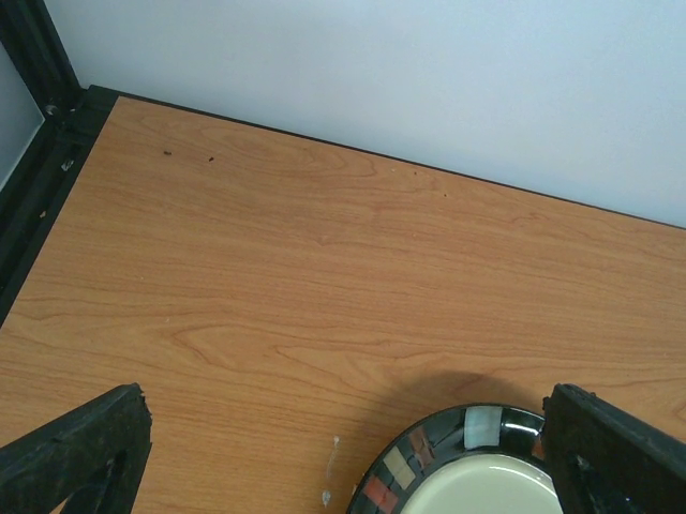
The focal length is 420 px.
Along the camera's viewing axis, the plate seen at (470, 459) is 27.7 cm out.
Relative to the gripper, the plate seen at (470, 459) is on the right.
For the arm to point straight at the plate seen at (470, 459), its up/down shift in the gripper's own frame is 16.6 cm down.
